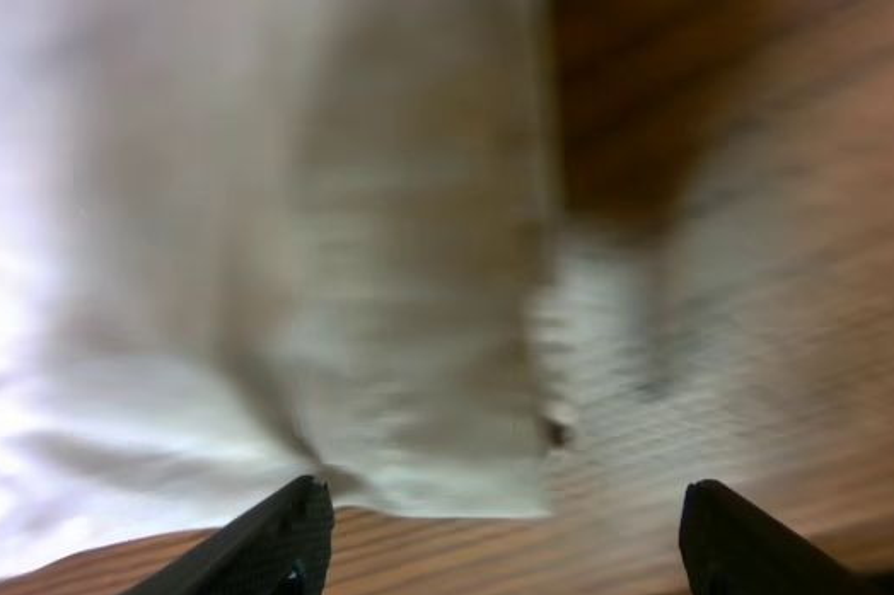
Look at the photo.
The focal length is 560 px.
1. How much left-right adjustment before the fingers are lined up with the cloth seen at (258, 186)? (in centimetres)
Left: 3.6 cm
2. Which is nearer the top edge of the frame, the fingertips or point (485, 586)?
The fingertips
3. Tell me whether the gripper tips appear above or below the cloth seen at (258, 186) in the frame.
Below
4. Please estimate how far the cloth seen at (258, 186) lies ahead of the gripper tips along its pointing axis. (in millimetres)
9 mm
